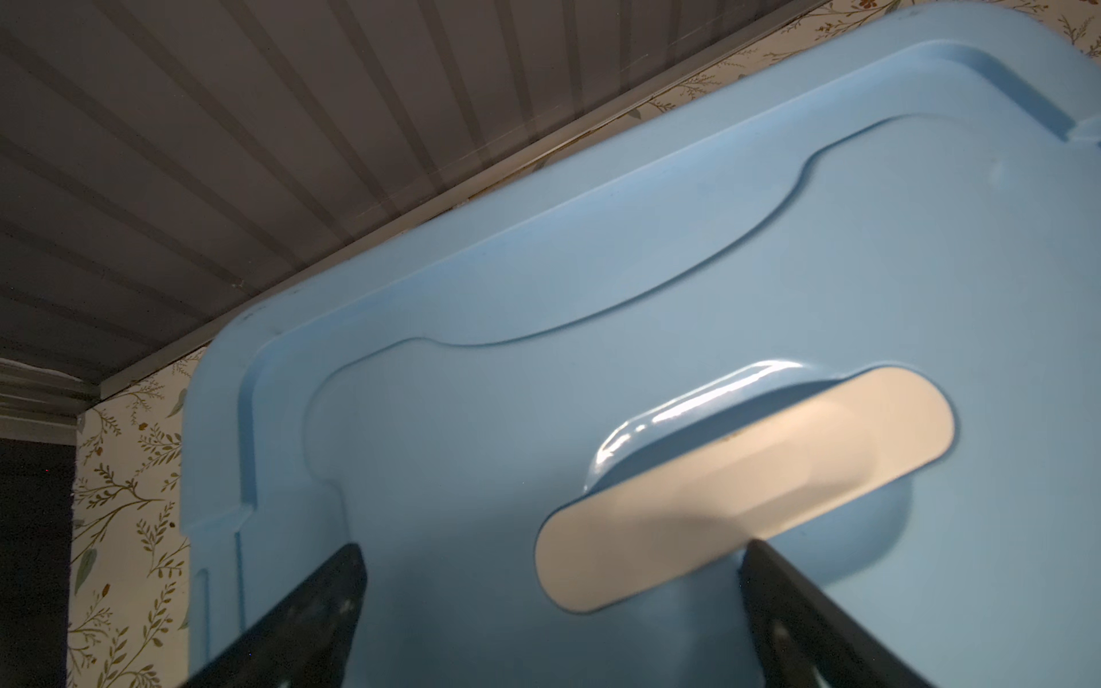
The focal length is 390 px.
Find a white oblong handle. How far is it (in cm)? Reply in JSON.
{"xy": [812, 457], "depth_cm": 10.1}
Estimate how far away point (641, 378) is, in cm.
11.7
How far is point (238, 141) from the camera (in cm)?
30.2
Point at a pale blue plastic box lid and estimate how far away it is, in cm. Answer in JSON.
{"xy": [854, 216], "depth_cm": 12.3}
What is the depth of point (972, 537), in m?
0.09
